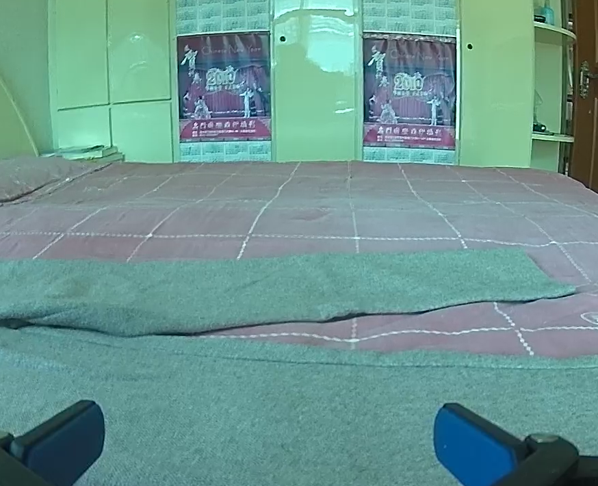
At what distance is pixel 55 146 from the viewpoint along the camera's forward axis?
2060 mm

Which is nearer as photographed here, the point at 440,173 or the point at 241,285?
the point at 241,285

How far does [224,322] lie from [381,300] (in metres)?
0.160

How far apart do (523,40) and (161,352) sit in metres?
2.026

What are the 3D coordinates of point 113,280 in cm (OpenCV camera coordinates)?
(-21.2, 4.0, 55.7)

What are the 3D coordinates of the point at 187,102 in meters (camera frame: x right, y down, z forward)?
(-0.448, -0.580, 1.999)

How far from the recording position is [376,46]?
6.262ft

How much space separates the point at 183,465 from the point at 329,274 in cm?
35.7

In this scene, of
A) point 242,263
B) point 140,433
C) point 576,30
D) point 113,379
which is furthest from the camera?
point 576,30

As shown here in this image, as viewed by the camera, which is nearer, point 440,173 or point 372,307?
point 372,307

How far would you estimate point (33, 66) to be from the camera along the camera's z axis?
1832 mm

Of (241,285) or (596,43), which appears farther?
(596,43)

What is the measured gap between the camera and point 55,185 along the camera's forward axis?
4.101 ft

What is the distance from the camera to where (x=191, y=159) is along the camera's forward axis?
206.5cm

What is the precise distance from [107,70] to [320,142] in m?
0.948

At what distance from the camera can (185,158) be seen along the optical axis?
2.067 m

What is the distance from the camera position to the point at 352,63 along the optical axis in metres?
1.935

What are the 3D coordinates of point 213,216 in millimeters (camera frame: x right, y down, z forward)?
(-135, -43, 800)

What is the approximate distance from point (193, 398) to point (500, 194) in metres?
0.897

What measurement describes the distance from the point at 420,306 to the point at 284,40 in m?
1.676

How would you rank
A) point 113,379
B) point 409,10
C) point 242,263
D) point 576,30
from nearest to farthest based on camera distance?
1. point 113,379
2. point 242,263
3. point 409,10
4. point 576,30

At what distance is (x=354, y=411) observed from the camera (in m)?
0.310

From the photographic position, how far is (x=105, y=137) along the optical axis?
6.725ft
